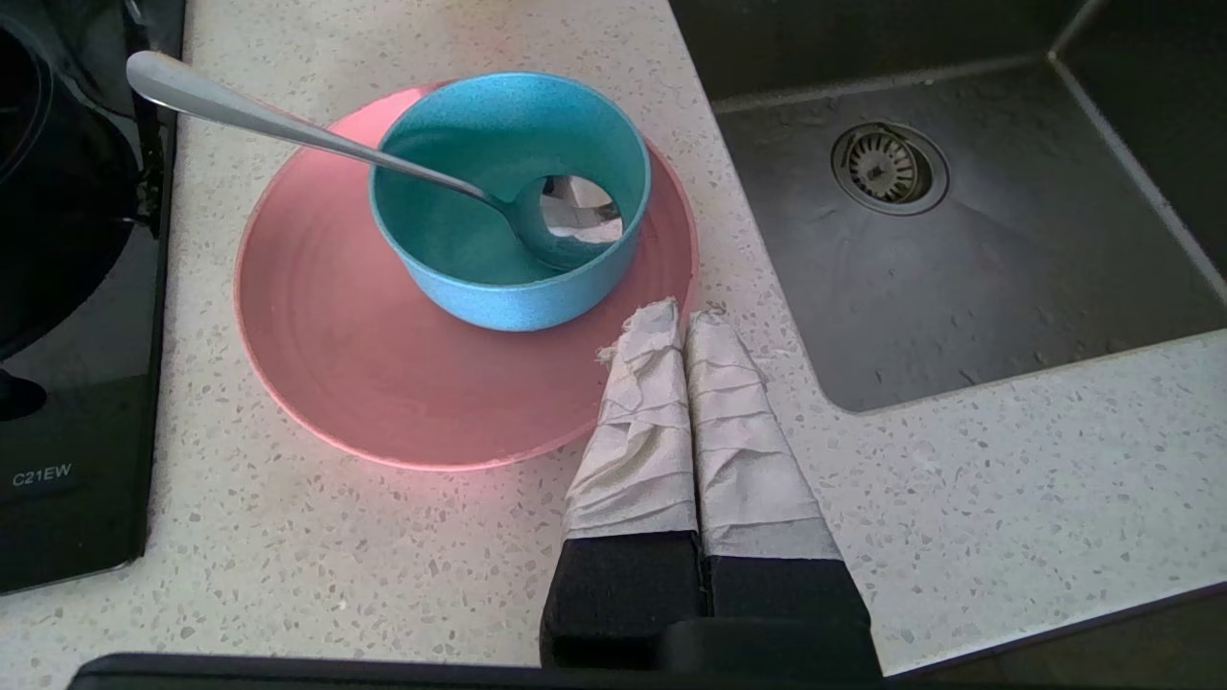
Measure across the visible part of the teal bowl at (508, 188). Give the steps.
Physical span ≈ 12.0 cm
Edges: (473, 323), (540, 73)
Apparent span = √((540 - 473)² + (323 - 73)²) = 259 px
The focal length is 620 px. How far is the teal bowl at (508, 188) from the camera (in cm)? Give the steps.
Distance = focal length × physical span / apparent span = 620 × 12.0 / 259 = 28.7 cm
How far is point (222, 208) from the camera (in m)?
0.32
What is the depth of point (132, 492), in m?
0.25
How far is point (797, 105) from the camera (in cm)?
66.6
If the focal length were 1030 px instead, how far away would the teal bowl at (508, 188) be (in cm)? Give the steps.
Distance = focal length × physical span / apparent span = 1030 × 12.0 / 259 = 47.7 cm
